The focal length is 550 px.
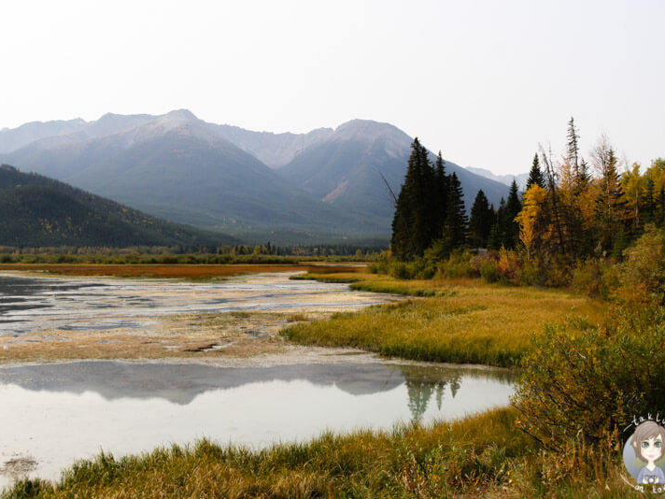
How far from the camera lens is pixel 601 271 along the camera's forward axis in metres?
39.1

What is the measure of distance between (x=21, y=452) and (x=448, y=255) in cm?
6075

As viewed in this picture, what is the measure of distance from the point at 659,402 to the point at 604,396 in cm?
142

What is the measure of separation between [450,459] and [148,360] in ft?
49.3

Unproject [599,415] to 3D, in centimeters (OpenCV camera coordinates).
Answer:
(443, 275, 913)

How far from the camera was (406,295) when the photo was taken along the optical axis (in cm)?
5201

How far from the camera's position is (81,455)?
35.9ft

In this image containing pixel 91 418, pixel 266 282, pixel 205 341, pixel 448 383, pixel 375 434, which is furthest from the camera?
pixel 266 282

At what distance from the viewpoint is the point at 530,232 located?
58.5 metres

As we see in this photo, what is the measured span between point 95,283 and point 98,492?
219 feet

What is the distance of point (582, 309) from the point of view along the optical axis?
2967cm

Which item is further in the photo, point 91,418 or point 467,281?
point 467,281

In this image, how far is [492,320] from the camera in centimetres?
2772

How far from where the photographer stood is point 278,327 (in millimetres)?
29331

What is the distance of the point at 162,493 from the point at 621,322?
10.1 metres

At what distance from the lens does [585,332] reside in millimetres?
10283

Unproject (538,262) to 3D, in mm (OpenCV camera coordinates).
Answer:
(19574, 1207, 52235)

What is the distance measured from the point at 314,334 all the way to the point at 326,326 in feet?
4.78

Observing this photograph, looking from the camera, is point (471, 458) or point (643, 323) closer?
point (471, 458)

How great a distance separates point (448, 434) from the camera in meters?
11.1

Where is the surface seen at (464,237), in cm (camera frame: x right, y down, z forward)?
(1672, -147, 6943)

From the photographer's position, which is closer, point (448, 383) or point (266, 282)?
point (448, 383)

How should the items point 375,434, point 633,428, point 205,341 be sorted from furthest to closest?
1. point 205,341
2. point 375,434
3. point 633,428
